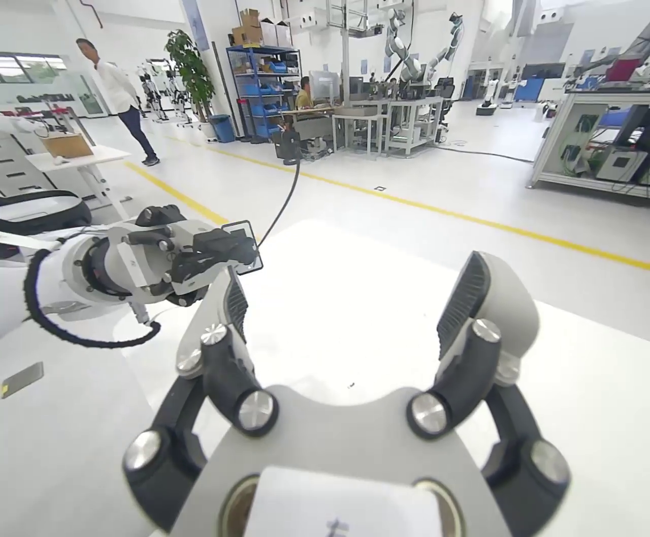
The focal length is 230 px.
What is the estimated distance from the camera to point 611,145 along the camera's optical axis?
2.23m

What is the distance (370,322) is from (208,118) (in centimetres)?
587.8

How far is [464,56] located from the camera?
476.6 centimetres

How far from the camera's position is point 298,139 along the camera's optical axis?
3864mm

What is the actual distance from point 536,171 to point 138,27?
794.7 cm

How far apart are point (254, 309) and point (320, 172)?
3.19 metres

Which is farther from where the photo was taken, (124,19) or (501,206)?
(124,19)

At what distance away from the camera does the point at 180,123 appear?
5718 mm

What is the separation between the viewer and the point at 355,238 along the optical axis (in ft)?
2.39

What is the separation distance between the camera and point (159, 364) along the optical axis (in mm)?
407

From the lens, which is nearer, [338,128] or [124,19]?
[338,128]

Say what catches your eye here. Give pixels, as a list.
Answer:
- tie (287, 201)

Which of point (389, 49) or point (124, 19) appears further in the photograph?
point (124, 19)

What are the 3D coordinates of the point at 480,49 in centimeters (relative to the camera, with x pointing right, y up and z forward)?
(285.2, 423.2, 475.6)

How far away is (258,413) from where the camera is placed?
0.06 m

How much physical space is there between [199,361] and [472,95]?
23.211ft

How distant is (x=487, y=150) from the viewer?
3.75 meters

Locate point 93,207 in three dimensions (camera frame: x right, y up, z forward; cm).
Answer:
(-261.7, 45.6, 235.9)
